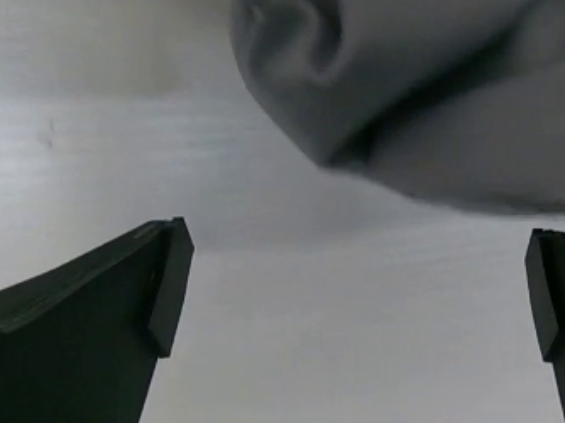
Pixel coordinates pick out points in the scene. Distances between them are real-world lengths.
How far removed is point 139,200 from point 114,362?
0.07m

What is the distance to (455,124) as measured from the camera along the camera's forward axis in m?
0.16

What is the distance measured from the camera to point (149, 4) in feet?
0.54

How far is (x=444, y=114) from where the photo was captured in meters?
0.16

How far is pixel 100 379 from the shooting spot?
0.394ft

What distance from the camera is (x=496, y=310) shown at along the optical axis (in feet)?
0.79

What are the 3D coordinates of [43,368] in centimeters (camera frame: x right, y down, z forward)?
(-3.3, 2.2, 10.1)

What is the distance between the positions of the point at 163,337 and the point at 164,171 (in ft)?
0.18

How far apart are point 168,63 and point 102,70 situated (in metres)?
0.02

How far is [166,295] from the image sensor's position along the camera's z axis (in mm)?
151

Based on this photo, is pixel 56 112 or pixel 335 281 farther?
pixel 335 281

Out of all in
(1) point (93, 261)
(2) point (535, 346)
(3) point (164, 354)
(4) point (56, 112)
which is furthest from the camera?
(2) point (535, 346)

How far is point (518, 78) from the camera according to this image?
6.20 inches

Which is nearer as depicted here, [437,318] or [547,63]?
[547,63]

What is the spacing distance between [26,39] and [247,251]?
3.36 inches

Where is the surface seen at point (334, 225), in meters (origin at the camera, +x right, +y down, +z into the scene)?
(0.017, 0.004, 0.209)

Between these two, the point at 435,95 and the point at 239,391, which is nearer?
the point at 435,95

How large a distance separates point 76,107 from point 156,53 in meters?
0.03

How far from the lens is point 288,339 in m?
0.23

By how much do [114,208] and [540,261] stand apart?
116mm

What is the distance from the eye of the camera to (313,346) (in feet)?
0.78

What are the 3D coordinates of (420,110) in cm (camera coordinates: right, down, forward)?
(3.4, -2.5, 16.1)

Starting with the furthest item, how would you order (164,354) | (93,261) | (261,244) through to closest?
(261,244), (164,354), (93,261)
